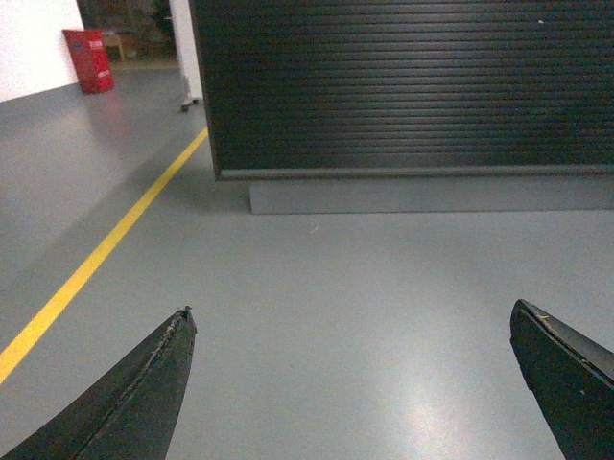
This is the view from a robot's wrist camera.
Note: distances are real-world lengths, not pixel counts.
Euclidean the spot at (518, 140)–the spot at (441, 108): 267 mm
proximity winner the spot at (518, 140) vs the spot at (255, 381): the spot at (255, 381)
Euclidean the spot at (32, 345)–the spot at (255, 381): 540 mm
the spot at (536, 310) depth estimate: 89 mm
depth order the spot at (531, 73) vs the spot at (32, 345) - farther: the spot at (531, 73)
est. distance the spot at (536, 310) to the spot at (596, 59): 1328 mm
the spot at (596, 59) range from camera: 1071 mm
